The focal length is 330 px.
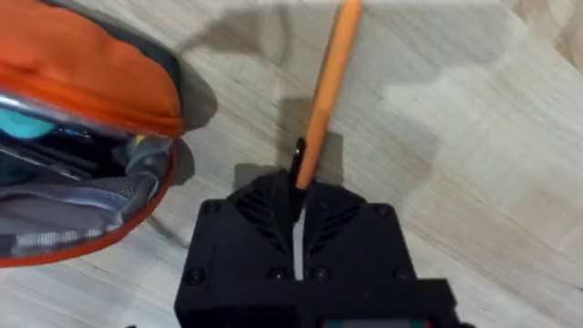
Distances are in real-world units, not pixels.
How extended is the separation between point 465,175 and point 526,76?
67mm

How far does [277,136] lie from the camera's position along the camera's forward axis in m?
0.20

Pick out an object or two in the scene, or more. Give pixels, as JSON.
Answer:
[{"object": "orange pen", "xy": [324, 91]}]

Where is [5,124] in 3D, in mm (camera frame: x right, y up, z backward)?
(-131, 16, -150)

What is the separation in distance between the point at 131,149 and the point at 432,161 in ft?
0.58

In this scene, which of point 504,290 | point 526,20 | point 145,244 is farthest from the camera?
point 504,290

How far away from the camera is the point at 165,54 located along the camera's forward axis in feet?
0.58

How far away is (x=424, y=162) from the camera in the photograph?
0.685 ft

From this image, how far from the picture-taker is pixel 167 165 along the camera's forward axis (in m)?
0.18

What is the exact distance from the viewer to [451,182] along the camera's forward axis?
8.45 inches

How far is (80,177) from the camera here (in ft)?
0.57

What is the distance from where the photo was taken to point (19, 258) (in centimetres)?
12.3

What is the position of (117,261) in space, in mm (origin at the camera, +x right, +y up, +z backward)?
(-119, -68, -223)

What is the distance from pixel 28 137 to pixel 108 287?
0.12m

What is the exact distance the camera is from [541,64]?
0.626ft

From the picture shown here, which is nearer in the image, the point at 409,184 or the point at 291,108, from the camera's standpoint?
the point at 291,108

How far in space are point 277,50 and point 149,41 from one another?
0.07 m

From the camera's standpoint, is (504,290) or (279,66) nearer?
(279,66)
